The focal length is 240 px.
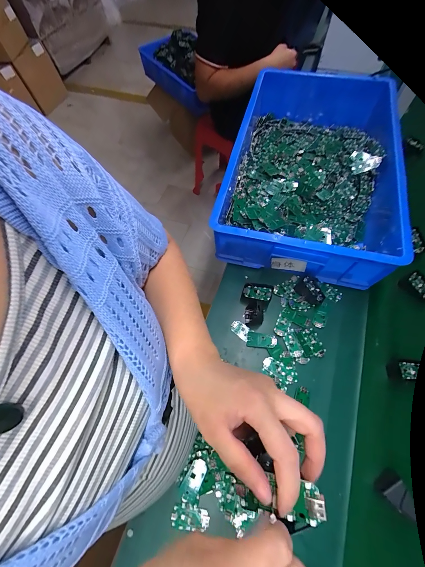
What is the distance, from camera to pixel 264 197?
25.13 inches

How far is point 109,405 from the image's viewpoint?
0.611 feet

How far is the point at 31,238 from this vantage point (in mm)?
143

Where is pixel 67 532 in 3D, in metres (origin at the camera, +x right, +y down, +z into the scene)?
(-0.096, 0.164, 0.158)

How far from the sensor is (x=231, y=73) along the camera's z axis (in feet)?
3.033

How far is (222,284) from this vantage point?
63.4 centimetres

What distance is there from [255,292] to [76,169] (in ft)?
1.496

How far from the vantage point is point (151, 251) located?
27.6cm

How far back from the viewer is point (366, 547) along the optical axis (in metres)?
0.470

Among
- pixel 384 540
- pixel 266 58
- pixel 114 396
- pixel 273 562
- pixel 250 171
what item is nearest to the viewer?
pixel 273 562

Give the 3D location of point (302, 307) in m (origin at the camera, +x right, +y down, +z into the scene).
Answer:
(0.213, 0.056, 0.568)

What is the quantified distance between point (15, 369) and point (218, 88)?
110.6 centimetres

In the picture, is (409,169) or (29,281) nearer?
(29,281)

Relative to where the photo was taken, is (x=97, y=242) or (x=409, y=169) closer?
(x=97, y=242)

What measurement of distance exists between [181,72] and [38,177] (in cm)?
185.1

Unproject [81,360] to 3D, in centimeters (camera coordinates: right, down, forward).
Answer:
(-9.1, 5.3, 16.7)

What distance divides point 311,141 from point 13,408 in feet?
2.920

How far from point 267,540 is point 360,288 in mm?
558

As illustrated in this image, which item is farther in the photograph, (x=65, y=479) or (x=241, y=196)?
(x=241, y=196)

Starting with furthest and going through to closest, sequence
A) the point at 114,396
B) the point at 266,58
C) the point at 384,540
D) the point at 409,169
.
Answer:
the point at 266,58
the point at 409,169
the point at 384,540
the point at 114,396

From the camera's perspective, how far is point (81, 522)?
166mm

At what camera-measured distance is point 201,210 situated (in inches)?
71.25
